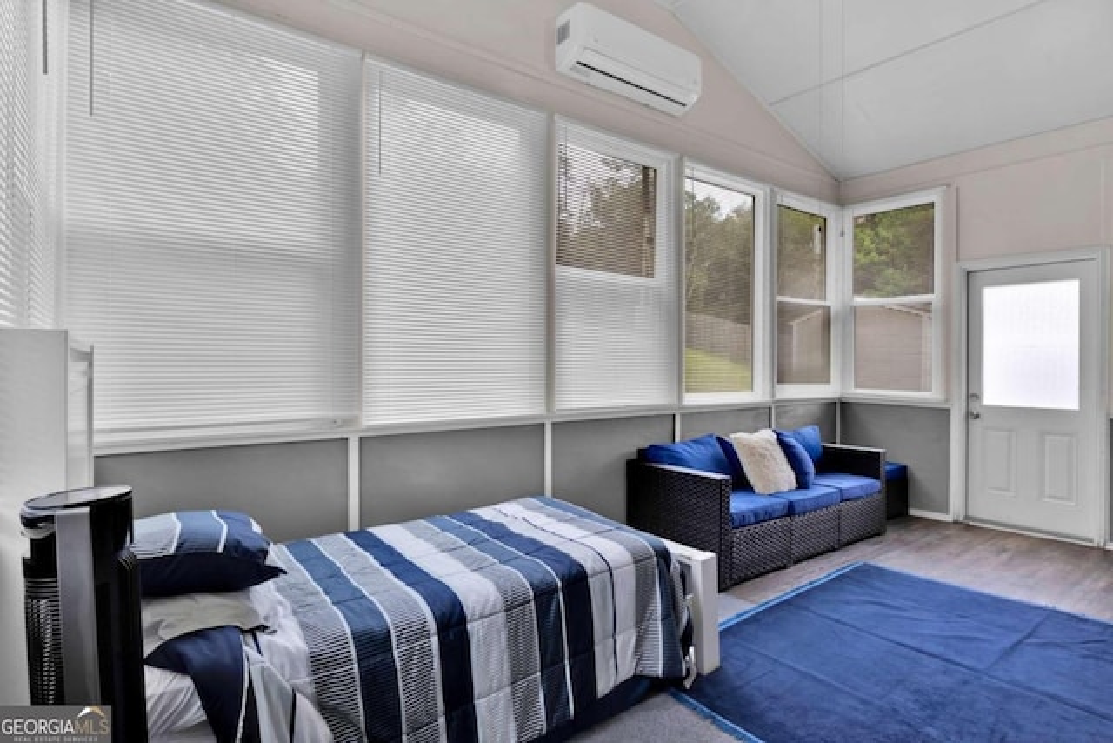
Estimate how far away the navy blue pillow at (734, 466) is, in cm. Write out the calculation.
Edge pixels: (721, 436), (743, 489)
Actual size ≈ 39.4 cm
Apparent size = √((743 − 721)² + (489 − 436)²) = 57 px
Focal length ≈ 580 px
Distance = focal length × actual size ÷ apparent size = 580 × 39.4 ÷ 57 = 400.9 cm
